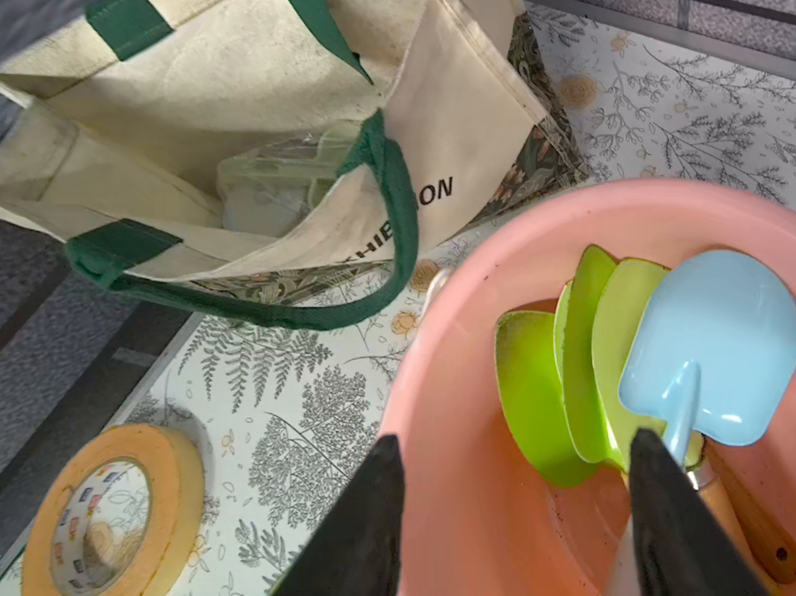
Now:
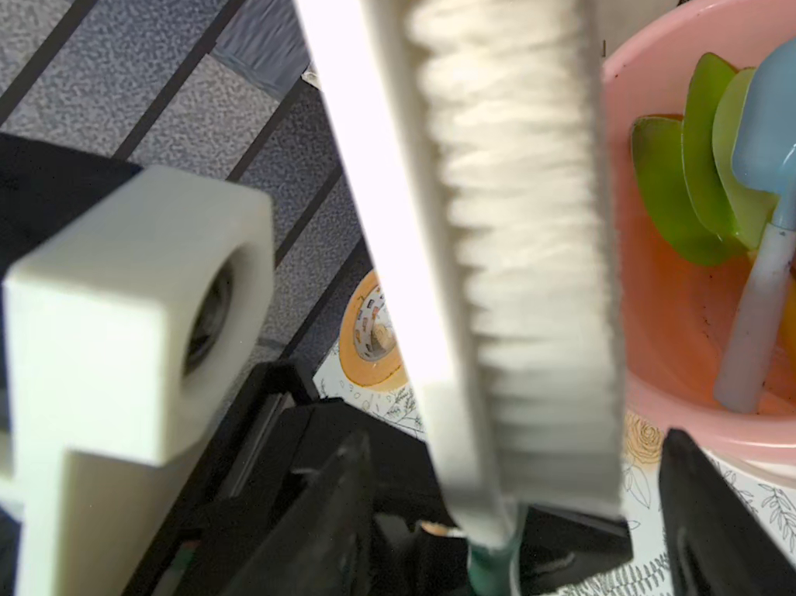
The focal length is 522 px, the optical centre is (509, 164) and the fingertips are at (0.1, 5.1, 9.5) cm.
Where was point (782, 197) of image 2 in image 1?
[670, 425]
